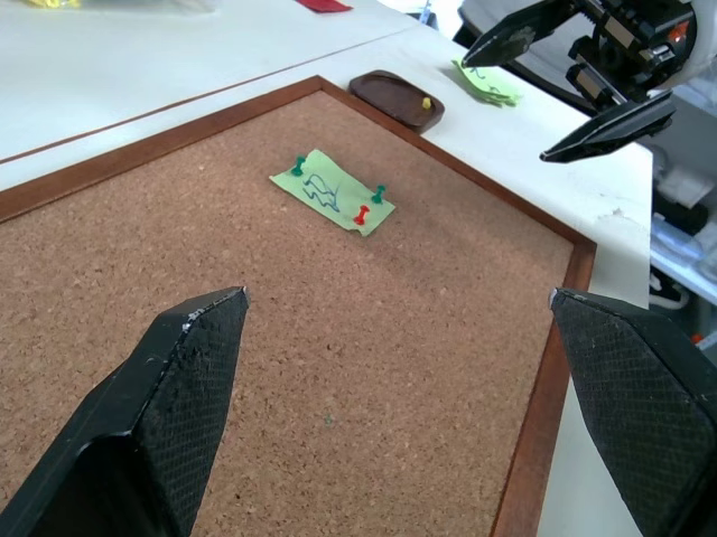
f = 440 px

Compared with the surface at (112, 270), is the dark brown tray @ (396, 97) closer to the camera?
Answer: no
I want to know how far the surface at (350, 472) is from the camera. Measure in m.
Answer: 0.180 m
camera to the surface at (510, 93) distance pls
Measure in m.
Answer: 0.577 m
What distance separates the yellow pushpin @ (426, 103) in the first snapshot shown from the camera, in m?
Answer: 0.455 m
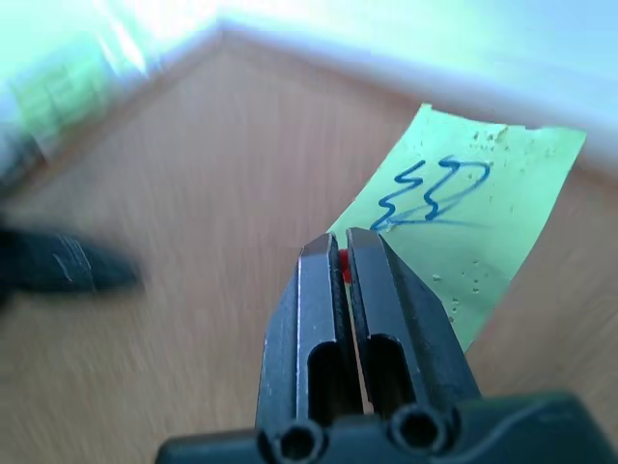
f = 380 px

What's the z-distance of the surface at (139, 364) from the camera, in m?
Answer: 0.164 m
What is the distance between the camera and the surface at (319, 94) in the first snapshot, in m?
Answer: 0.401 m
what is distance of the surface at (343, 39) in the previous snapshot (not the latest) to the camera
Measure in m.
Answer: 0.545 m
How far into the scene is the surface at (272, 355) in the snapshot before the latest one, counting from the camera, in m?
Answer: 0.205 m
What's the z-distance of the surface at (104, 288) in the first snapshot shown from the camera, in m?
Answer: 0.200 m
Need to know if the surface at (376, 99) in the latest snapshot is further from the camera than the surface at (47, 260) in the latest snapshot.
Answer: yes
